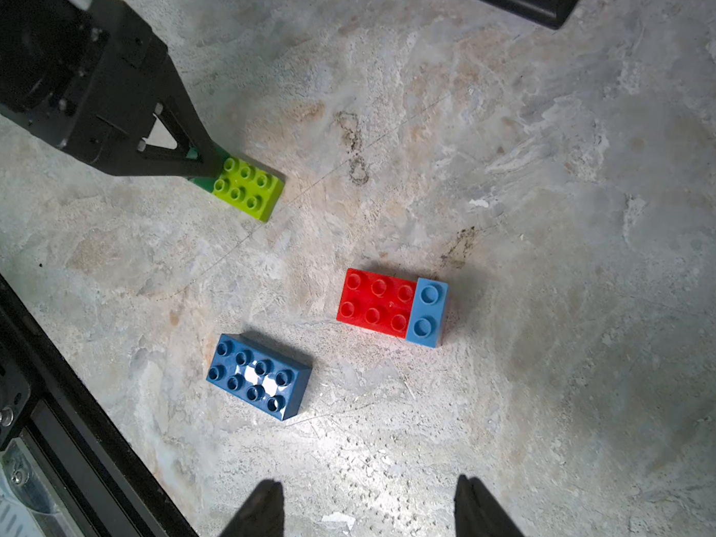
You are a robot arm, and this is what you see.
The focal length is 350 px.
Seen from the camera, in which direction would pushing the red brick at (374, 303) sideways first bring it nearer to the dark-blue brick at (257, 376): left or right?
left
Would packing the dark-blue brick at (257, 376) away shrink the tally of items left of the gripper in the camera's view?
yes
